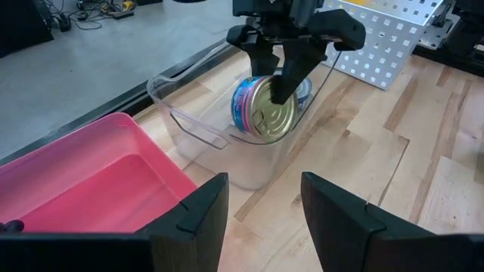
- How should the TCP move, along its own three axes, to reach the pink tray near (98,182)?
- 19.5 cm left, 10.2 cm down and 17.3 cm forward.
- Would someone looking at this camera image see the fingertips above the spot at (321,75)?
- No.
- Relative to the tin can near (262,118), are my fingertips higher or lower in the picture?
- Lower.
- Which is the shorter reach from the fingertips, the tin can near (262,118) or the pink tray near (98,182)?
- The tin can.
